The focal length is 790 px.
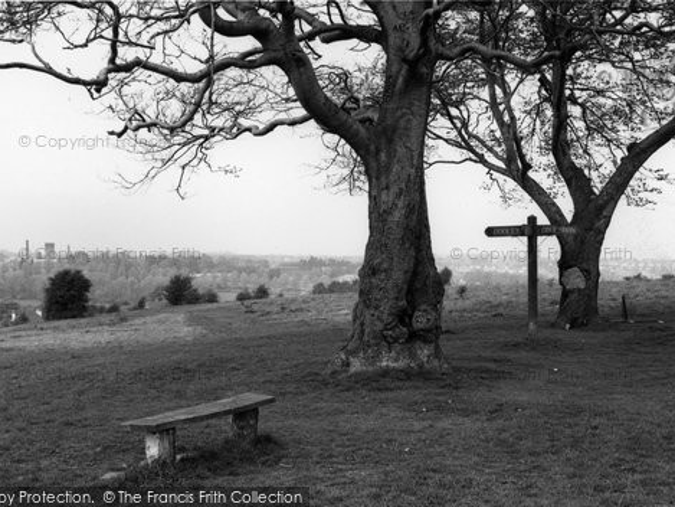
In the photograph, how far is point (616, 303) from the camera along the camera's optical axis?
25175 mm

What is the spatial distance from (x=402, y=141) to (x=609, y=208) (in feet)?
27.1

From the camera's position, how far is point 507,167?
20.2 m

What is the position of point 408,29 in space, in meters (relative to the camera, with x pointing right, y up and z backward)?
(1.09, 3.47, -12.15)

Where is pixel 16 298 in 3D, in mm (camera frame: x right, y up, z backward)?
(-24149, -3413, -59479)

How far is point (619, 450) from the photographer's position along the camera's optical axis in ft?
23.5

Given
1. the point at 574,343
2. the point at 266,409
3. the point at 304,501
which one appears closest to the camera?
the point at 304,501

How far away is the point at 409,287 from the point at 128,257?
38833 mm

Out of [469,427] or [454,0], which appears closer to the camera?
[469,427]

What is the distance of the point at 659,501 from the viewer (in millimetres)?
5632

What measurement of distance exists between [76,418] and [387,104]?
6.34 m

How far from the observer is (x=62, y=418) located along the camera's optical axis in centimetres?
994

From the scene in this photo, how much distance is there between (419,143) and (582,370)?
4423mm

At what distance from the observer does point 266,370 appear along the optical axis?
12.8 meters

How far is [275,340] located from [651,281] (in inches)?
782

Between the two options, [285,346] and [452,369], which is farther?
[285,346]

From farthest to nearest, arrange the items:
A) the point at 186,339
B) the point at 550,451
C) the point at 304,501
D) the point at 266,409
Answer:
the point at 186,339
the point at 266,409
the point at 550,451
the point at 304,501

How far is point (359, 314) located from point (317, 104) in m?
3.21

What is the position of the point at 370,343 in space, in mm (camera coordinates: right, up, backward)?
(492, -1336, -11658)

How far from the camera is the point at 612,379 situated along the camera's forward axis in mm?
11586

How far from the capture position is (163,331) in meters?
26.1

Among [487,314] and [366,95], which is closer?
[366,95]

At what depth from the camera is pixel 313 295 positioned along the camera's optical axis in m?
36.7
